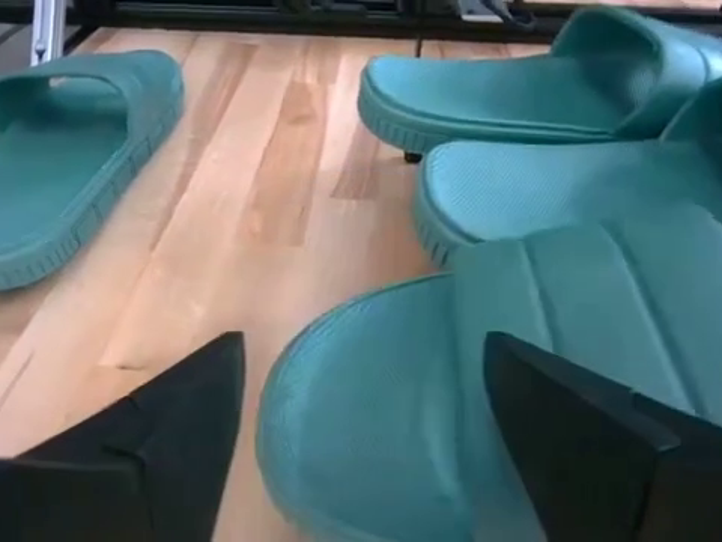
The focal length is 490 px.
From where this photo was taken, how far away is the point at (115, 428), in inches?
Roughly 2.6 inches.
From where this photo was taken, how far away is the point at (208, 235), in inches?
Roughly 11.6 inches.
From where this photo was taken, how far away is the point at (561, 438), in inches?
Roughly 3.1 inches.
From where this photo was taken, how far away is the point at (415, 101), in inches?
Roughly 10.3 inches.
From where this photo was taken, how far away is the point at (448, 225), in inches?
Roughly 7.5 inches.
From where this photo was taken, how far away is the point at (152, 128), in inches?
Roughly 13.5 inches.
